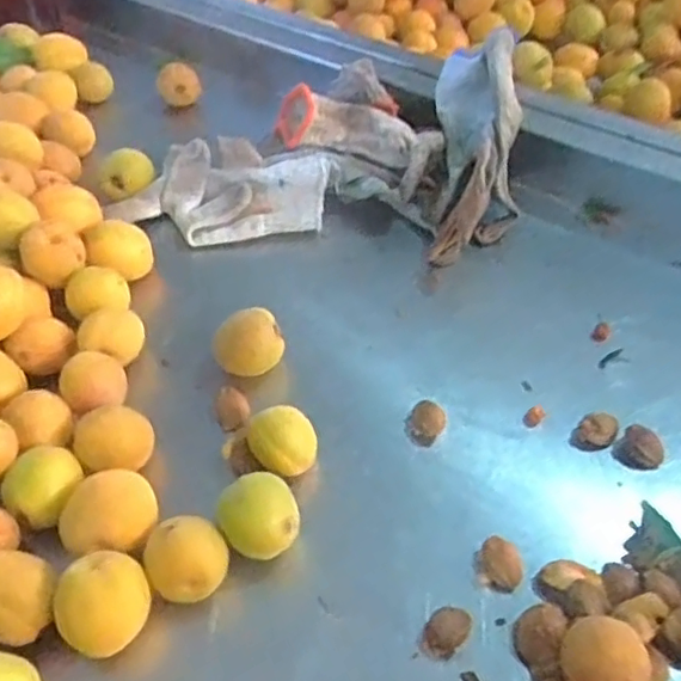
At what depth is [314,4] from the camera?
0.795 m

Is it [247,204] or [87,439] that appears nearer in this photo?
[87,439]

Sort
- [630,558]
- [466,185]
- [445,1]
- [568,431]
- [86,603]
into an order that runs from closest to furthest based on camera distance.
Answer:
[86,603], [630,558], [568,431], [466,185], [445,1]

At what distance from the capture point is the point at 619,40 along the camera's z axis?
0.778 meters

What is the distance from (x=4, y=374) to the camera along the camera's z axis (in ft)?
1.400

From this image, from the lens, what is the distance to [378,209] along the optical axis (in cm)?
57.8

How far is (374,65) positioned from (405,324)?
26.0cm

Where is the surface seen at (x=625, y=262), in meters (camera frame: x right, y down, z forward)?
(0.209, -0.057, 0.526)

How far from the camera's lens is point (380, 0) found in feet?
2.497

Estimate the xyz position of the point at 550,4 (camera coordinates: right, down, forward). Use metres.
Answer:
(0.244, -0.391, 0.836)

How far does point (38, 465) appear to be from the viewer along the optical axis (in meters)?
0.376

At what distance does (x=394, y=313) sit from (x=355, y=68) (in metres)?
0.229

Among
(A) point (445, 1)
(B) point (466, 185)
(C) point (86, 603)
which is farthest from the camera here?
(A) point (445, 1)

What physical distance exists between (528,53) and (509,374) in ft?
1.125

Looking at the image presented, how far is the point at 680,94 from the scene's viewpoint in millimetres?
651

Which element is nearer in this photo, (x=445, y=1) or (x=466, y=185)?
(x=466, y=185)

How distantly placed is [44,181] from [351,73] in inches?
10.33

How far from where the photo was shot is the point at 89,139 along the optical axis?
624 mm

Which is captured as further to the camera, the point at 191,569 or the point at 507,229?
the point at 507,229

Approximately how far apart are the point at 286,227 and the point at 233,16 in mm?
298

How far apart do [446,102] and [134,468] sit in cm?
38.4

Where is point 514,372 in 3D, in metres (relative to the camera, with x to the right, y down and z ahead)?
(0.111, 0.020, 0.458)

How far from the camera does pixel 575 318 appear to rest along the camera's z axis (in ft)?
1.598
